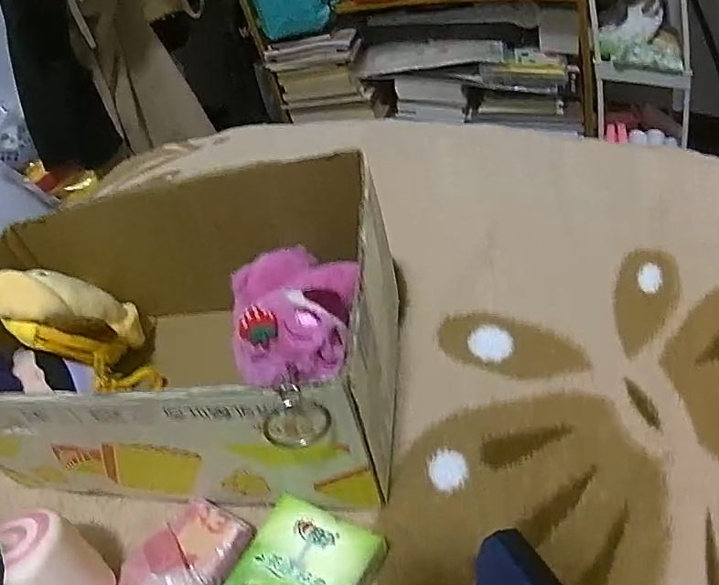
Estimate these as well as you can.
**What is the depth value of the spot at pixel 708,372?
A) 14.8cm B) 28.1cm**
B) 28.1cm

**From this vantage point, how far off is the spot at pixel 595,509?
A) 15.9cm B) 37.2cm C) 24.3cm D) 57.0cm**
C) 24.3cm

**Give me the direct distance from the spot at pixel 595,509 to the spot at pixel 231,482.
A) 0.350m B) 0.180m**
B) 0.180m

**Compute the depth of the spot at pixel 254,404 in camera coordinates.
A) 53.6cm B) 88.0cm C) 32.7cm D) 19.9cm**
D) 19.9cm

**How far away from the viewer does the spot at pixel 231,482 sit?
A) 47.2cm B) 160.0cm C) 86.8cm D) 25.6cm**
D) 25.6cm

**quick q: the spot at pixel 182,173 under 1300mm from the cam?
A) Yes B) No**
A) Yes

